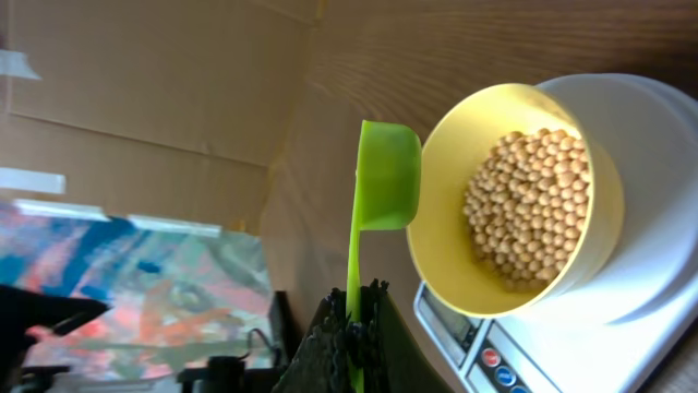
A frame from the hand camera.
Looking at this photo, what's the depth of point column 334, row 284? Measure in centimeters. Write numbers in words. -> Fifty-one centimetres
Looking at this photo, what's the depth of point column 300, row 275? Measure in centimeters. Write numbers in words. -> Sixty-four centimetres
Looking at this photo, what's the depth of point column 144, row 222? Measure in centimeters. Write numbers in words. -> Ninety-three centimetres
Looking at this photo, what's the depth of point column 407, row 80? Measure in centimeters. Write numbers in words. -> Forty-three centimetres
Looking at this photo, what's the depth of point column 98, row 285? Measure in centimeters. Write numbers in words. -> Ninety-five centimetres
Looking at this photo, what's the depth of point column 116, row 188? Measure in centimeters. Write numbers in words. -> Eighty-seven centimetres
